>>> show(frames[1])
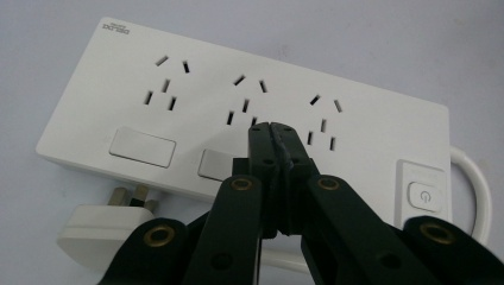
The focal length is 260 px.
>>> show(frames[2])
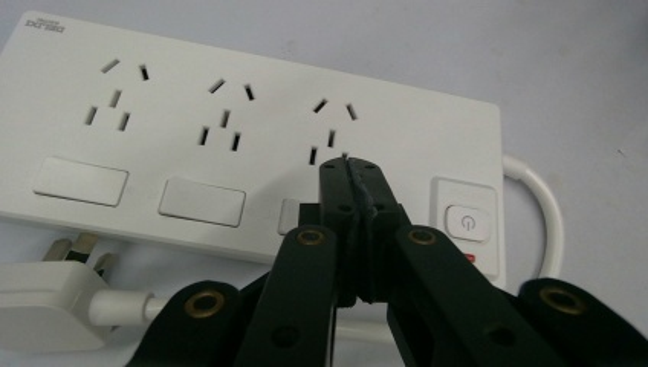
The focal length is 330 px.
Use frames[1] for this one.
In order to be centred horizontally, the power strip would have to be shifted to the right.
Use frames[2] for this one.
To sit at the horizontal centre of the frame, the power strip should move right.
